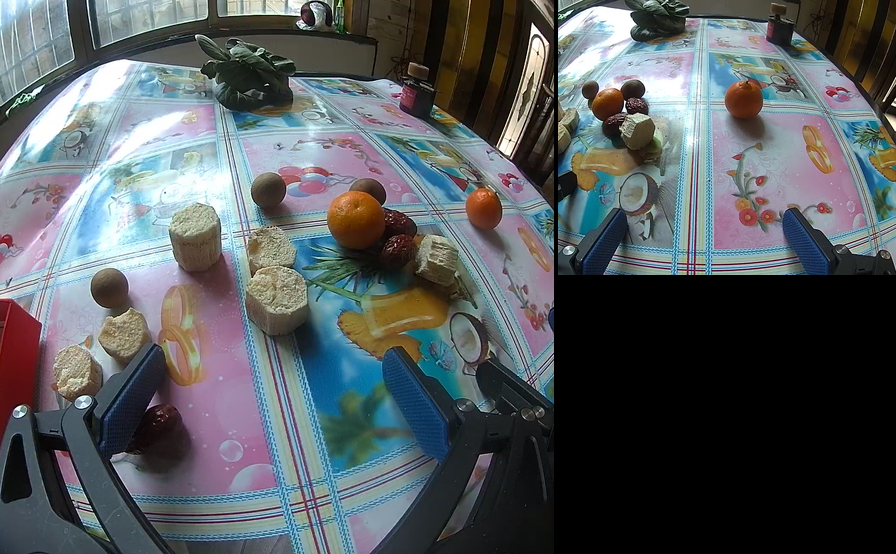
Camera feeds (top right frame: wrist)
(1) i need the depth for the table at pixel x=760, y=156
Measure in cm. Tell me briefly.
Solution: Maybe 14.5 cm.
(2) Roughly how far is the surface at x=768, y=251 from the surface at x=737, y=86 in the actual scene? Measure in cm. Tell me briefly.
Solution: Looks like 12.9 cm.
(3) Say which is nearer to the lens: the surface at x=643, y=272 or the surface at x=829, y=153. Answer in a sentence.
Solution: That would be the surface at x=643, y=272.
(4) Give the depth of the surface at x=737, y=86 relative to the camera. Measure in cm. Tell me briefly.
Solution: 15.4 cm, roughly.
